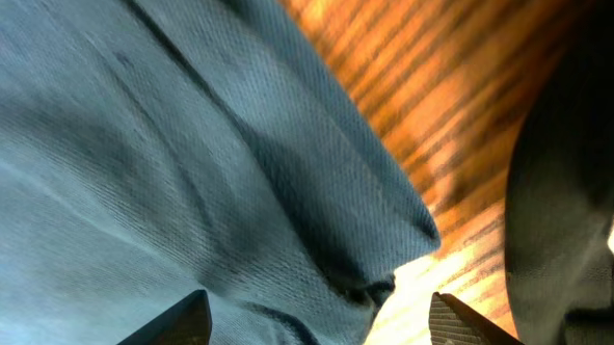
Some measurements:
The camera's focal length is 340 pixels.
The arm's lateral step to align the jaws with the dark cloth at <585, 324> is 8 centimeters to the right.
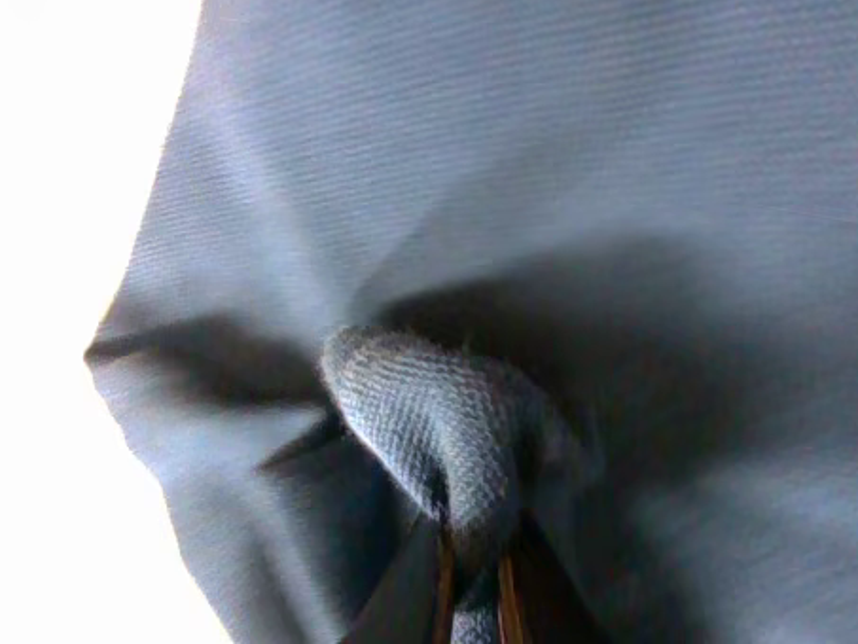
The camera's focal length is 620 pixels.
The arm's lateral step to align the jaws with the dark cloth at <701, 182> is 3 centimeters to the right.
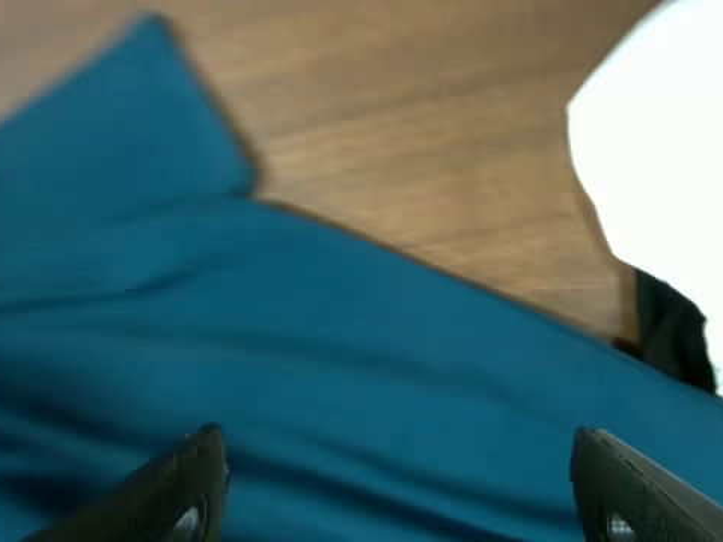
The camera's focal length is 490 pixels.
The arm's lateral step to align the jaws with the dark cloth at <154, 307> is 19 centimeters to the left.
